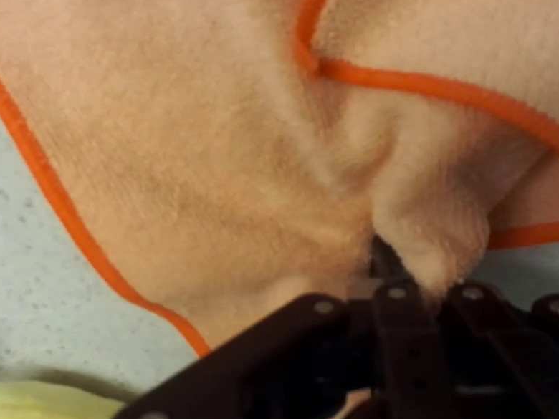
depth reading for point (243,384) ... 9.6 centimetres
range delta point (183,312) minus point (479,209) ... 3.6 centimetres
point (550,205) vs point (275,315) nearer ... point (275,315)
far object point (134,143) vs point (546,63) ... point (134,143)
